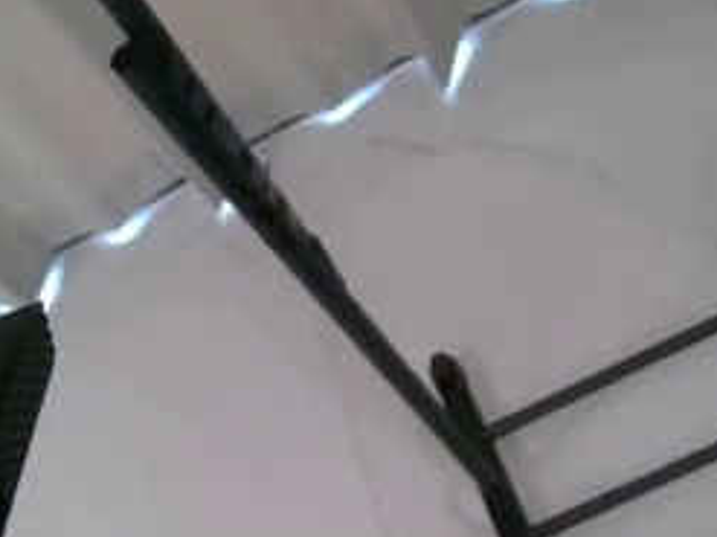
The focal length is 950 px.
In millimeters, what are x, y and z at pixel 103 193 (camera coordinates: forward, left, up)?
(1597, 426, 124)

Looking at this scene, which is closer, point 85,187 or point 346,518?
point 346,518

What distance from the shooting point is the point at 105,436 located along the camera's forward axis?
1418 millimetres

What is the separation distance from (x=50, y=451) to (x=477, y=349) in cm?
67.8

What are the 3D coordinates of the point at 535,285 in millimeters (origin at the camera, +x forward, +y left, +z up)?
(1270, -237, -26)

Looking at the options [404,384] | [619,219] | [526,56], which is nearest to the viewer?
[404,384]

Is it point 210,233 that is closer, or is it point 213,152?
point 213,152

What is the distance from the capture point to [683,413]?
1.087m

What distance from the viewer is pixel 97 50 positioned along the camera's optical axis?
53.24 inches

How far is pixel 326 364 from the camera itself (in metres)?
1.331

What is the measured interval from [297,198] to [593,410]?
0.616 m

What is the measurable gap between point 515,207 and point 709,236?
0.881ft

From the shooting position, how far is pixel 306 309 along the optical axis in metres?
1.399

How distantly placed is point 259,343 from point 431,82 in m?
0.508

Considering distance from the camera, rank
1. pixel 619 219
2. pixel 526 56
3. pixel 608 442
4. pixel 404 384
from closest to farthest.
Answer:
pixel 404 384, pixel 608 442, pixel 619 219, pixel 526 56

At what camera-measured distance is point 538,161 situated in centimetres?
138.3

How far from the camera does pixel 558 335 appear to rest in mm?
1213

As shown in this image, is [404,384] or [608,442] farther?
[608,442]

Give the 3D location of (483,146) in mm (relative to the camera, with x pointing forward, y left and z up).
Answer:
(1438, -187, 178)

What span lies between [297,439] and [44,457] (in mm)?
425

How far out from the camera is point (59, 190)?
157.3 cm

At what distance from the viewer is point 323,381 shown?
1314 mm

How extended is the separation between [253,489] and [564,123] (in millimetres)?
685
